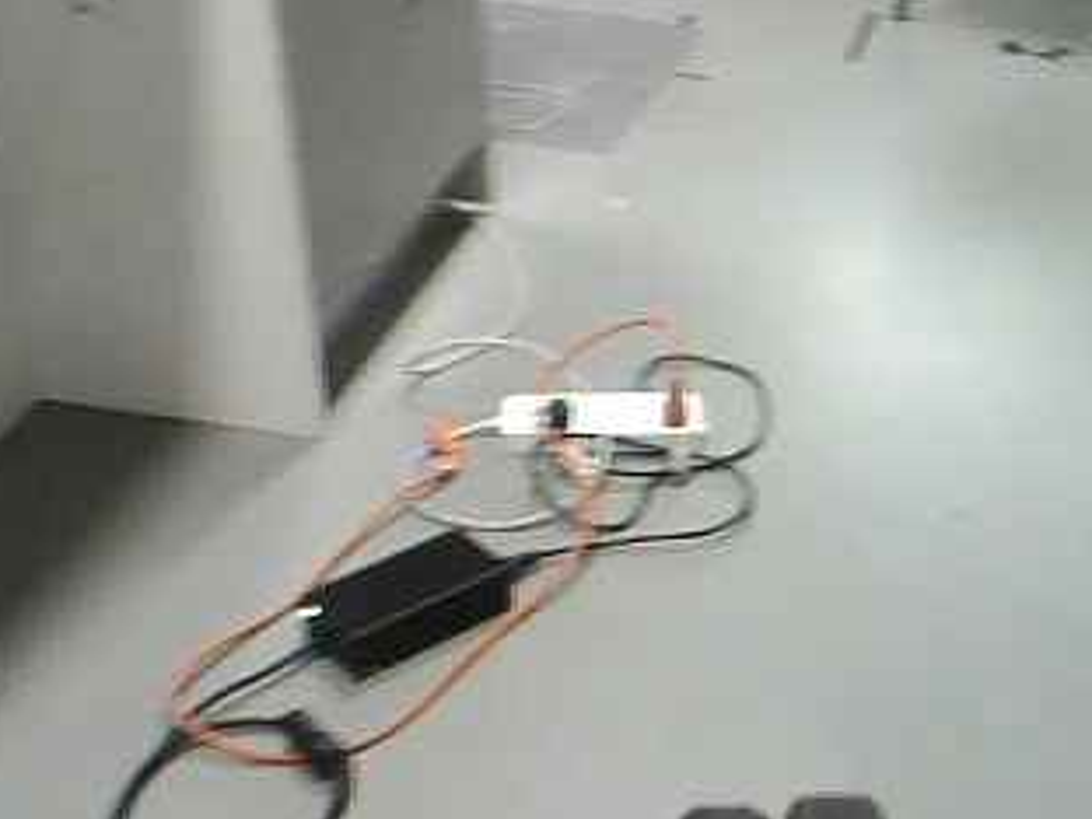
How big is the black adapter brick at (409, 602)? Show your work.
Real span ≈ 17.7 cm
Edge pixels: (314, 644), (497, 564)
Span in the image = √((497 − 314)² + (644 − 564)²) = 200 px
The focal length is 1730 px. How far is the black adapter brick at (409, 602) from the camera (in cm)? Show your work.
Depth = focal length × real span ÷ span in the image = 1730 × 17.7 ÷ 200 = 153.1 cm
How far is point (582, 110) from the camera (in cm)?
269.4
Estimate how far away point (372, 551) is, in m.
1.679
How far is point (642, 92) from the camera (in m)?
2.783
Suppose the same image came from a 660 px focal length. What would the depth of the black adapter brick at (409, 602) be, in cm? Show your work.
Depth = focal length × real span ÷ span in the image = 660 × 17.7 ÷ 200 = 58.4 cm
